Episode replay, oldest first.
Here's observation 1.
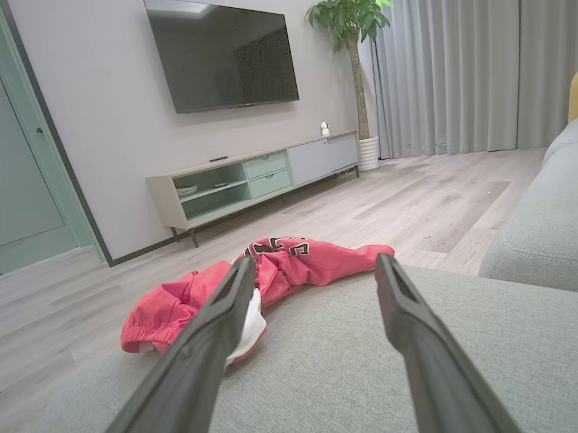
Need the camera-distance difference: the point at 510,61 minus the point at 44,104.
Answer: About 1.08 m further away.
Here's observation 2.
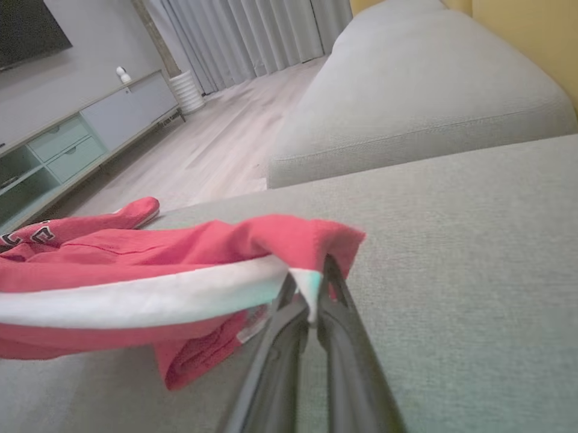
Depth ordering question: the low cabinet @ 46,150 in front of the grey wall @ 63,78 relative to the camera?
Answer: Yes
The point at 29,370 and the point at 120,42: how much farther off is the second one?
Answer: The gap is 2.68 m.
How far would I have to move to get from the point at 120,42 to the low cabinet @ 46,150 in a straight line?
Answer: Roughly 1.61 m.
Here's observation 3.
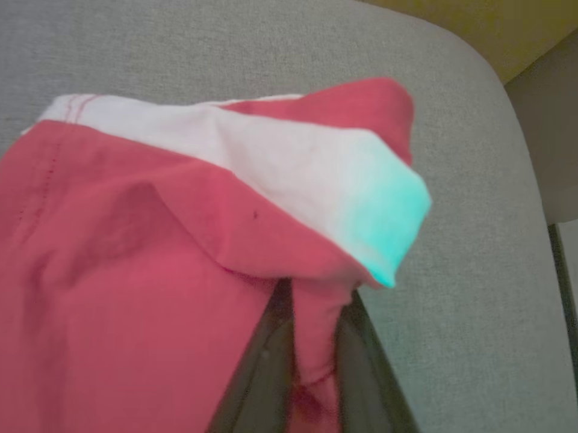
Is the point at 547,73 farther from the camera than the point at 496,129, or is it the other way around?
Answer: The point at 547,73 is deeper.
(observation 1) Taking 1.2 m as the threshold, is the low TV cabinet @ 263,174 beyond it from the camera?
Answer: Yes
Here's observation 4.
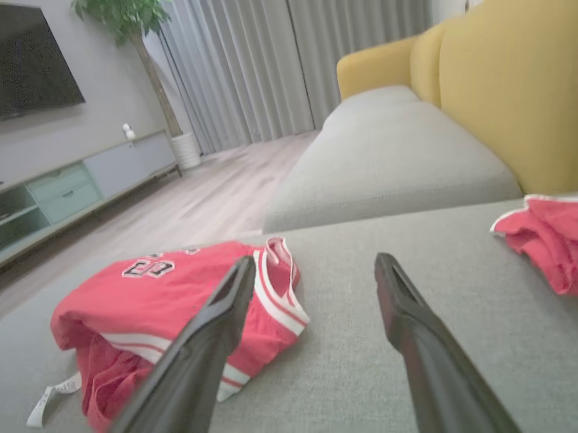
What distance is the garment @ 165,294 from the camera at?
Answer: The garment @ 165,294 sits about 0.27 m away.
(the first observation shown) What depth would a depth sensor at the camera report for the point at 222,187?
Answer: Approximately 2.22 m.
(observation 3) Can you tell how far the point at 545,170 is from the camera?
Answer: It's about 0.42 m away.
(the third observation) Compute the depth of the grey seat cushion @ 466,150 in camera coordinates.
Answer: It's about 0.21 m away.
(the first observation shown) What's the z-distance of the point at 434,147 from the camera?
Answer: 3.62 m or so.
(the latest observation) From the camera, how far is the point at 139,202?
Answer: The depth is 2.71 m.
